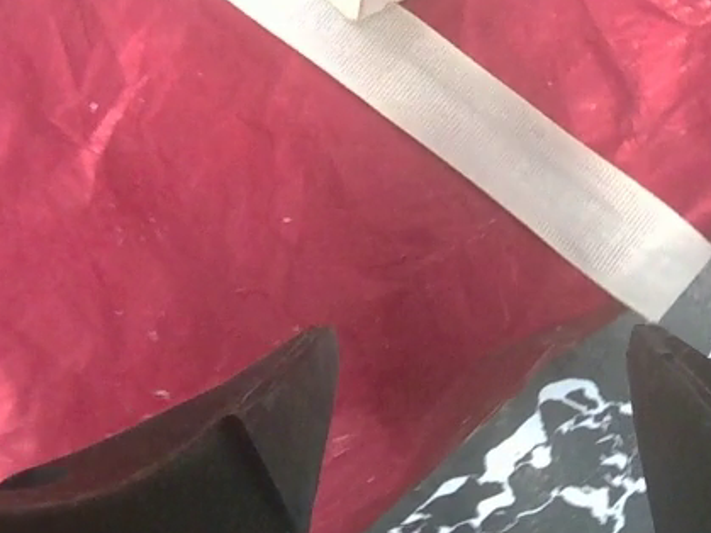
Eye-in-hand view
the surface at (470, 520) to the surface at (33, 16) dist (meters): 0.204
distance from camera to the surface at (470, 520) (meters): 0.256
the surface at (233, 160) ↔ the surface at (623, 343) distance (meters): 0.134
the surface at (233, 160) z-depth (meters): 0.204
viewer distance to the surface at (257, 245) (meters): 0.205
